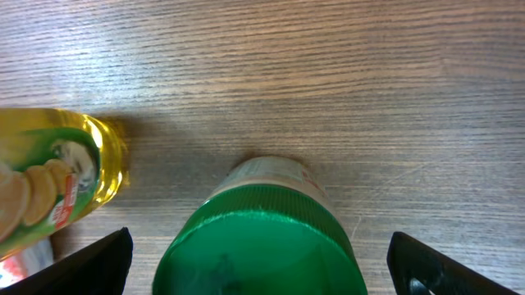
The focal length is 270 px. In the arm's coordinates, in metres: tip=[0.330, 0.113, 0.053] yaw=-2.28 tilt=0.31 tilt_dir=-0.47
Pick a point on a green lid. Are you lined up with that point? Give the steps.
Green lid: pixel (261, 242)
Going straight down, the gripper lands at: (259, 244)
Gap right in the picture ≈ 0.002 m
Gap up in the picture ≈ 0.011 m
Picture right, in the arm's axes = (cos(yaw), sin(yaw)) = (cos(-2.28), sin(-2.28)) = (-0.651, -0.759)
Picture up, in the arm's axes = (-sin(yaw), cos(yaw)) = (0.759, -0.651)
Move = gap right × picture right + gap up × picture up = 0.002 × (-0.651, -0.759) + 0.011 × (0.759, -0.651) = (0.007, -0.009) m
Goal = tip + move = (0.330, 0.113) + (0.007, -0.009) = (0.337, 0.104) m
Length of the move = √(0.007² + (-0.009)²) = 0.011 m
Lined up (within 0.02 m)? 0.011 < 0.02, so yes
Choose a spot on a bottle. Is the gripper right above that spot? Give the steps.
Bottle: pixel (62, 150)
Going straight down, the gripper lands at: (259, 244)
Gap right in the picture ≈ -0.094 m
Gap up in the picture ≈ 0.030 m
Picture right, in the arm's axes = (cos(yaw), sin(yaw)) = (cos(-2.28), sin(-2.28)) = (-0.651, -0.759)
Picture up, in the arm's axes = (-sin(yaw), cos(yaw)) = (0.759, -0.651)
Move = gap right × picture right + gap up × picture up = -0.094 × (-0.651, -0.759) + 0.030 × (0.759, -0.651) = (0.084, 0.052) m
Goal = tip + move = (0.330, 0.113) + (0.084, 0.052) = (0.414, 0.165) m
Length of the move = √(0.084² + 0.052²) = 0.099 m
Lined up (within 0.02 m)? 0.099 ≥ 0.02, so no
